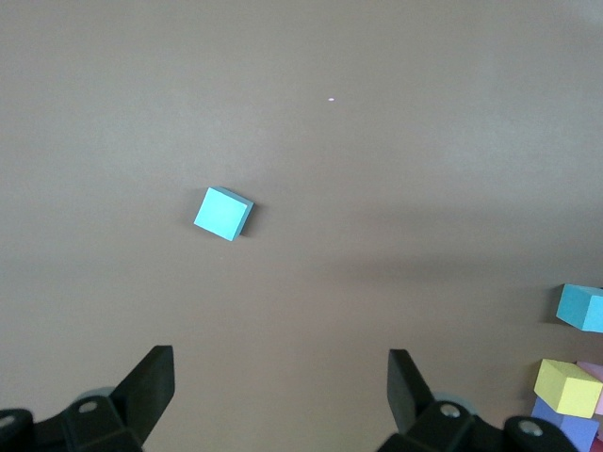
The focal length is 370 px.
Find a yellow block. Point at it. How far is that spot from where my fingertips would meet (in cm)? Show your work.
Where the fingertips would meet: at (281, 367), depth ≈ 16.4 cm
Yellow block: at (570, 391), depth ≈ 57.3 cm
Ahead = object depth - fingertip depth = 57.3 - 16.4 = 40.9 cm
Right of the fingertips ≈ 43.1 cm
Down from the fingertips ≈ 19.3 cm
Total distance = sqrt(ahead^2 + right^2 + down^2) = sqrt(40.9^2 + 43.1^2 + 19.3^2) = 62.5 cm
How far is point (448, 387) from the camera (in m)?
0.637
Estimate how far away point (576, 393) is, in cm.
57.4
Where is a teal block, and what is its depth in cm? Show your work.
Position in the image: (224, 211)
Edge pixels: (202, 203), (244, 222)
Size in the image = sqrt((244 - 202)^2 + (222 - 203)^2) = 46 px
True size ≈ 6.7 cm
Distance = focal length * true size / size in the image = 370 * 6.7 / 46 = 53.9 cm
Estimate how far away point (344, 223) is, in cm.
59.3
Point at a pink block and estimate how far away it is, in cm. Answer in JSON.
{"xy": [585, 367], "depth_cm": 61.3}
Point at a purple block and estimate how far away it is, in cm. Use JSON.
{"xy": [578, 428], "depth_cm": 59.1}
